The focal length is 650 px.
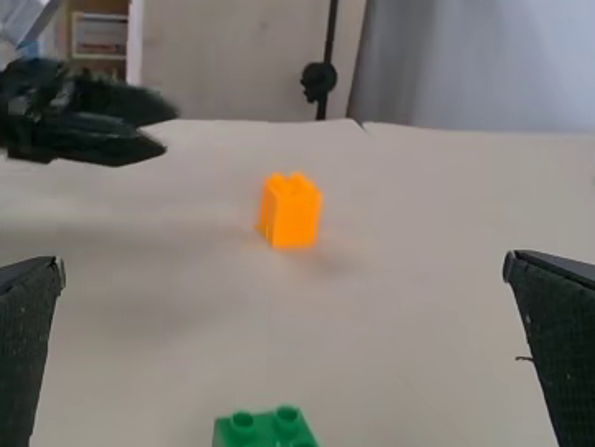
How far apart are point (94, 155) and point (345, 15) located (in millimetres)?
894

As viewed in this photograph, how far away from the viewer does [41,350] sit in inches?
3.58

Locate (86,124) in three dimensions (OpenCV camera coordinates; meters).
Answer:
(-0.121, -0.057, 0.362)

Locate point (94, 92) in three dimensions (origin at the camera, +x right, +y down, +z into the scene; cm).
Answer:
(-12.7, -8.2, 39.5)

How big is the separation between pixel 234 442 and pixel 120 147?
211 millimetres

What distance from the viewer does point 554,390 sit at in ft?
0.302

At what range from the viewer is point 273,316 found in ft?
1.161

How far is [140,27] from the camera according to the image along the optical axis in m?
1.054

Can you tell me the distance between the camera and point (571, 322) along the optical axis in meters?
0.087

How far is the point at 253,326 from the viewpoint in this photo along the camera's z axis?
342mm

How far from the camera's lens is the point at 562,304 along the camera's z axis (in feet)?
0.294

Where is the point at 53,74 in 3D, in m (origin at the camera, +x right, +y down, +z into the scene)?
(-0.143, -0.087, 0.368)

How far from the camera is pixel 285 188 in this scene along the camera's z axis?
1.391 feet

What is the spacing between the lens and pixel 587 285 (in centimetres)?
8.5
